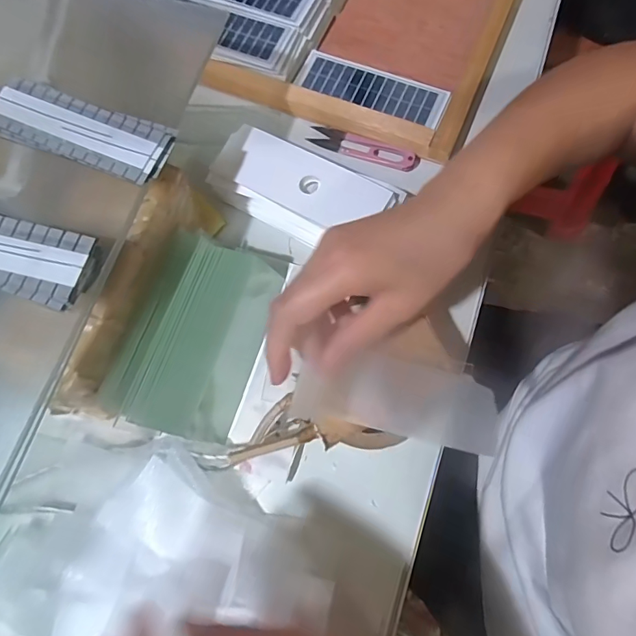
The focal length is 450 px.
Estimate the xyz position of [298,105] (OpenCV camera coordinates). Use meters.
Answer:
(-0.018, -0.203, 0.409)

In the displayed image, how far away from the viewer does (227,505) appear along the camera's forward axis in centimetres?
32.8

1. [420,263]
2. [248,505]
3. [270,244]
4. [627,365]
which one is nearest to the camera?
[420,263]

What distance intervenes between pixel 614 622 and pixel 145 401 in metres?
0.313

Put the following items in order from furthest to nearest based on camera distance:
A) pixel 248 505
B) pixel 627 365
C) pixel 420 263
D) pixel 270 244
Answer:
pixel 270 244
pixel 248 505
pixel 627 365
pixel 420 263

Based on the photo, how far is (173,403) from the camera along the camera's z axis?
0.354 m

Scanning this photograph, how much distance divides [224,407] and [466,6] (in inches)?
17.83

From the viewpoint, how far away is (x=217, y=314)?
377 millimetres

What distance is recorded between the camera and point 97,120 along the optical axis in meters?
0.298

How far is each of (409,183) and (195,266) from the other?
202mm

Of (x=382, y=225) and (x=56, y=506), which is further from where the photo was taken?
(x=56, y=506)

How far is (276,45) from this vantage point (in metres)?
0.402

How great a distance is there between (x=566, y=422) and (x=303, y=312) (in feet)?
0.741

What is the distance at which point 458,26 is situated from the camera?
41.8 cm

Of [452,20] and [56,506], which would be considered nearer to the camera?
[56,506]

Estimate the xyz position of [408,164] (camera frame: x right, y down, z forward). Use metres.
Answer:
(0.082, -0.139, 0.388)

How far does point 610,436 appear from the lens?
0.956 ft

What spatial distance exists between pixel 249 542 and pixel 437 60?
444mm

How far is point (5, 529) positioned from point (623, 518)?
1.301 feet

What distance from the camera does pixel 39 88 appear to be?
30.7 cm

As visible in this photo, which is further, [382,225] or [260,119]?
[260,119]

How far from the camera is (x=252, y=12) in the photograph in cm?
41.2

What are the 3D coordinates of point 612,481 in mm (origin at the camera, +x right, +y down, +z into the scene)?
(182, 98, 280)
